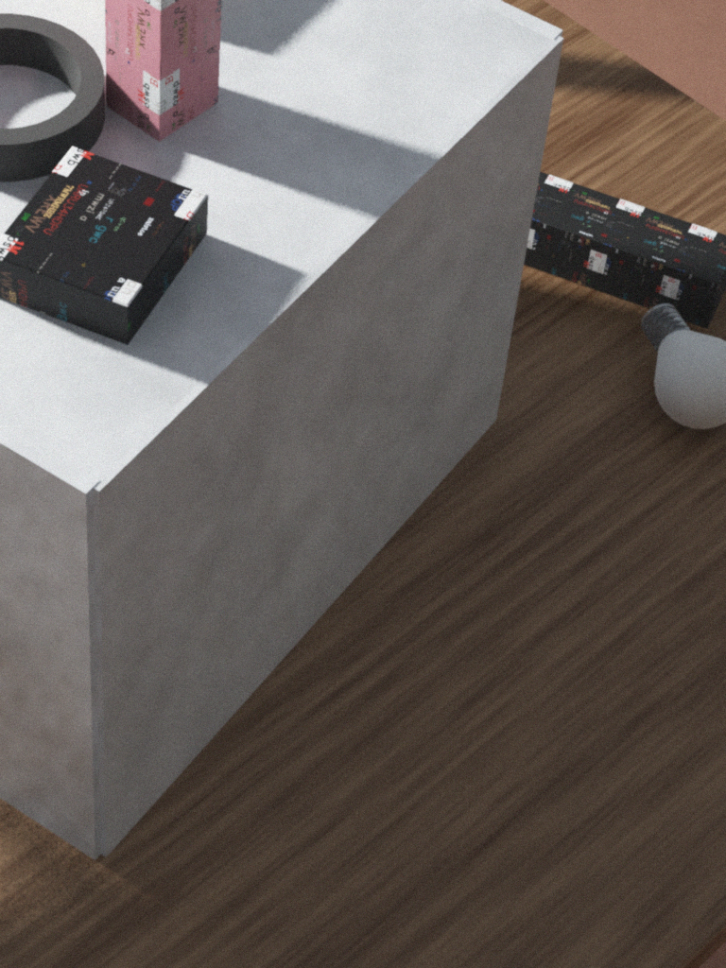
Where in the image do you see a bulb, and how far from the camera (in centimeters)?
[687,370], 144.3 centimeters

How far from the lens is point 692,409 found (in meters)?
1.447

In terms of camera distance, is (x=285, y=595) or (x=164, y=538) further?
(x=285, y=595)

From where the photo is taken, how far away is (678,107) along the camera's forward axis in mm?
1684

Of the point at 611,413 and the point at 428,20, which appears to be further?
the point at 611,413

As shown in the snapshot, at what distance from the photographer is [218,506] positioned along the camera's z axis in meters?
1.145

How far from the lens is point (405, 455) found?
1354 mm

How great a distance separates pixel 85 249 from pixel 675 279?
55.5cm

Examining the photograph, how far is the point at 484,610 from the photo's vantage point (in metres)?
1.377

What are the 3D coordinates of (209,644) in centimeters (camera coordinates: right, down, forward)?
(-8.1, 8.4, 122.8)

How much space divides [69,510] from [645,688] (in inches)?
17.43

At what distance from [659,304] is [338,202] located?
15.76 inches

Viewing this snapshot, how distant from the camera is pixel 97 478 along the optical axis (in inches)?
40.26

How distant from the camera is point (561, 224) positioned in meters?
1.533

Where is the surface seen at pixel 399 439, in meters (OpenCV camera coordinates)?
(0.021, -0.026, 1.331)

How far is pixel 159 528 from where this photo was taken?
3.594 ft

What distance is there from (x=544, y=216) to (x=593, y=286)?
2.31 inches
